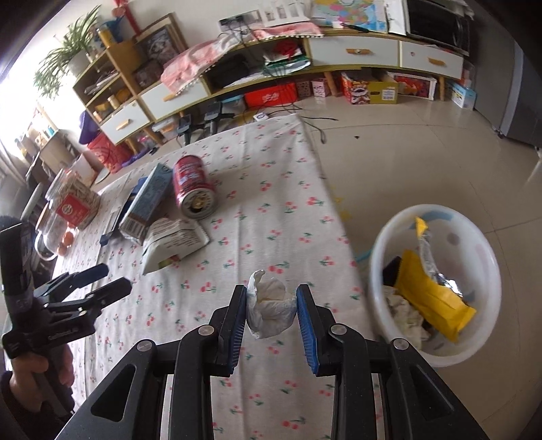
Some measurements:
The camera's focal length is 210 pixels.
1. The yellow wrapper at pixel (430,298) further away than the crumpled white tissue at pixel (269,310)?
Yep.
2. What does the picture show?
A black gripper holds a crumpled whitish item over a table with a floral cloth, with a white bin on the floor to the right and a cluttered room behind.
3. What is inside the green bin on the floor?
The bin is white, not green, and it holds yellow packaging and other crumpled trash.
4. distance from the point at (172,260) to the crumpled white tissue at pixel (269,310)? No need to be exact.
I'd say 0.17 m.
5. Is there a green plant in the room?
Yes, there is a leafy green plant at the upper left.
6. Measure how far the yellow wrapper at pixel (430,298) and the point at (216,381) are from each other. No need to be exact.
Roughly 0.24 m.
